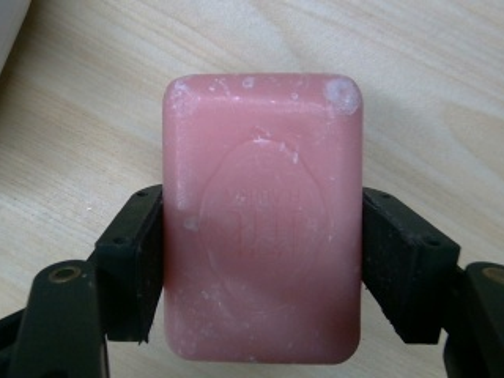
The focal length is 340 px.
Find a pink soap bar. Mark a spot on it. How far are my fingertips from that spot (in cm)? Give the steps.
Where the fingertips would meet: at (256, 208), depth ≈ 11.2 cm
Pink soap bar: at (263, 129), depth ≈ 8.0 cm
Forward = object depth − fingertip depth = 8.0 − 11.2 = -3.2 cm
Right of the fingertips ≈ -0.1 cm
Down from the fingertips ≈ -2.0 cm
Total distance = √(forward² + right² + down²) = √((-3.2)² + (-0.1)² + (-2.0)²) = 3.8 cm
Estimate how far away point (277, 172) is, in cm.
8.1
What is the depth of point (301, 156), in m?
0.08
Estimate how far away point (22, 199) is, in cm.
14.5
